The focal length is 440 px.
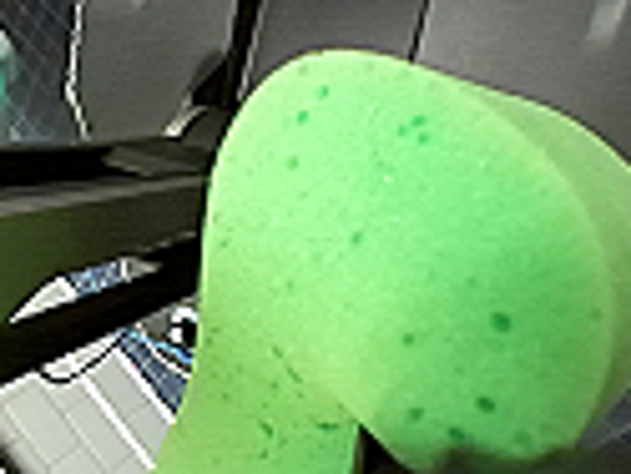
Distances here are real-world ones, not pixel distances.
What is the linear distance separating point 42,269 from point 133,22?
439 mm

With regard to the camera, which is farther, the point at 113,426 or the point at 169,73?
the point at 113,426

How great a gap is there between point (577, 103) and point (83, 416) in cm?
103.6

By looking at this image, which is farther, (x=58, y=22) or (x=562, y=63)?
(x=58, y=22)

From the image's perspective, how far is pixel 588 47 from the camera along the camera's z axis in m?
0.322

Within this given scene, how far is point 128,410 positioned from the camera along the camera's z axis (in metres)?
0.992

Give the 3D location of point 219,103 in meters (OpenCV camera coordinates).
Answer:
(-0.100, -0.140, 0.463)

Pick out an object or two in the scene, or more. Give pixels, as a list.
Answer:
- sponge (416, 254)

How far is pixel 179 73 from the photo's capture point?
480 millimetres

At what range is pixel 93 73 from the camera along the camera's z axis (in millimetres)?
532

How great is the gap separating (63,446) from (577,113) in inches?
40.28

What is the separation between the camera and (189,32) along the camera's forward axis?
18.52 inches

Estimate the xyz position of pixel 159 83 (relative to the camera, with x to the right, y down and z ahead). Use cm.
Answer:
(-17.3, -17.1, 49.2)

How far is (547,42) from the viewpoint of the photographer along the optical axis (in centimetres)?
33.2

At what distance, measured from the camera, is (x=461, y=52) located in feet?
1.177

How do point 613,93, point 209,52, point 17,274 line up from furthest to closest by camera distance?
point 209,52 → point 613,93 → point 17,274

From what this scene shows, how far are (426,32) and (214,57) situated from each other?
0.714ft

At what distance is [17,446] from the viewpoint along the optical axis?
83.3cm
